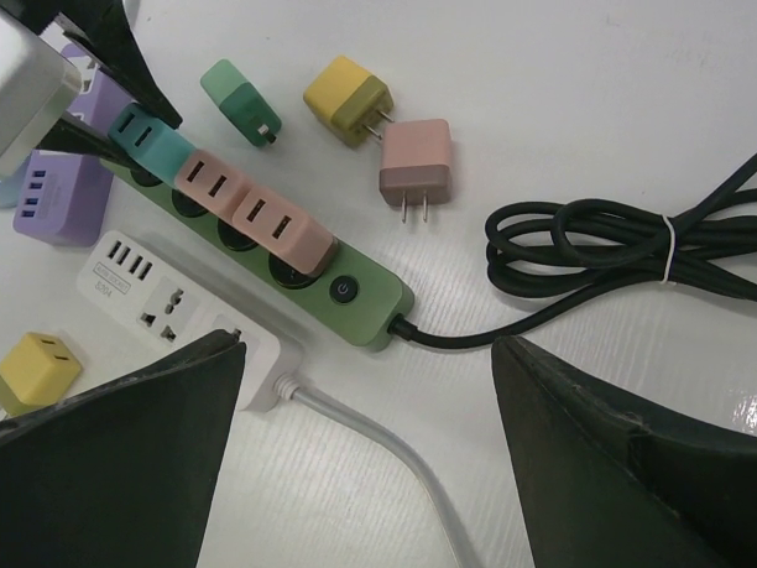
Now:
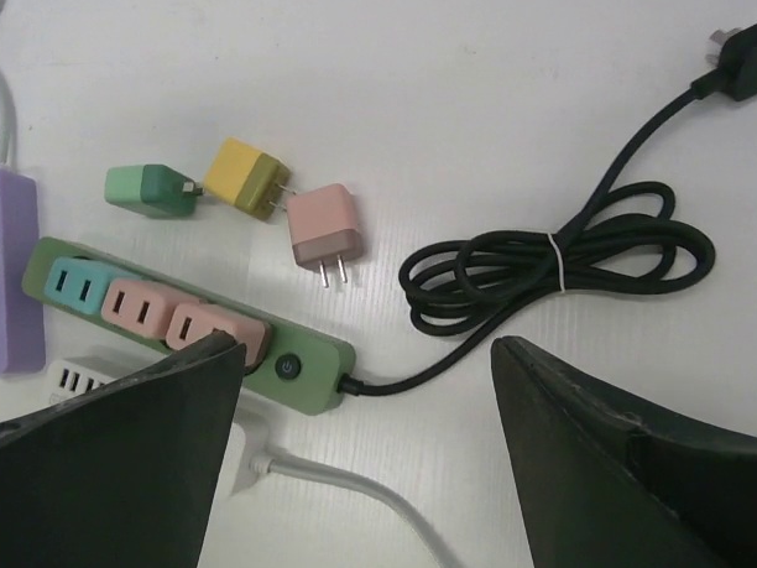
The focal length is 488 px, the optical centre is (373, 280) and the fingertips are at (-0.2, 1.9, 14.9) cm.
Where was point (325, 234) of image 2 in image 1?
[418, 165]
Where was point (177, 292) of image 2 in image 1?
[254, 180]
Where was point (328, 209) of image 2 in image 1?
[426, 142]
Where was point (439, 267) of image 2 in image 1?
[530, 225]
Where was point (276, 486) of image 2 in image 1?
[295, 416]
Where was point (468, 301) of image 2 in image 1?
[556, 264]
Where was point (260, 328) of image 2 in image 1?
[328, 238]
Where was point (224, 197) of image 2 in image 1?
[322, 109]
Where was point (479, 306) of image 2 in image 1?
[563, 277]
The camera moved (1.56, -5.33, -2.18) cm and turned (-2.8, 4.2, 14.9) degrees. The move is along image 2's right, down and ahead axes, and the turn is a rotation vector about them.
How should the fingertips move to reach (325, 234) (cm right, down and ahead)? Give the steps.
Match in image 1: (418, 165)
Lens distortion: small
Without the rotation = (418, 165) rotated by (2.8, -4.2, -14.9) degrees = (348, 137)
Disparity in y = 137 - 234 = -97 px
Pixels from centre = 137 - 280 = -143 px
Depth = (focal length · move down - pixels from centre · move ahead) / disparity = (488 · (-5.33) - (-143) · (-2.18)) / (-97) = (-2601.04 - 311.74) / (-97) = -2912.78 / (-97) = 30.0 cm
Right of the camera = (x - centre x) · depth / focal length = (325 - 373) · 30.0 / 488 = -3.0 cm
Down from the camera = (y - centre y) · depth / focal length = (234 - 280) · 30.0 / 488 = -2.8 cm
From the fingertips = (right, down, depth) - fingertips = (-3.0, -2.8, 30.0) - (-0.2, 1.9, 14.9) = (-2.8, -4.7, 15.1) cm
Between the fingers? no
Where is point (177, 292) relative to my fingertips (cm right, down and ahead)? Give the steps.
Match in image 1: (254, 180)
Lens distortion: small
Without the rotation = (254, 180) rotated by (2.8, -4.2, -14.9) degrees = (189, 193)
Disparity in y = 193 - 292 = -99 px
Pixels from centre = 193 - 280 = -87 px
Depth = (focal length · move down - pixels from centre · move ahead) / disparity = (488 · (-5.33) - (-87) · (-2.18)) / (-99) = (-2601.04 - 189.66) / (-99) = -2790.7 / (-99) = 28.2 cm
Right of the camera = (x - centre x) · depth / focal length = (177 - 373) · 28.2 / 488 = -11.3 cm
Down from the camera = (y - centre y) · depth / focal length = (292 - 280) · 28.2 / 488 = 0.7 cm
From the fingertips = (right, down, depth) - fingertips = (-11.3, 0.7, 28.2) - (-0.2, 1.9, 14.9) = (-11.1, -1.2, 13.3) cm
Between the fingers? no
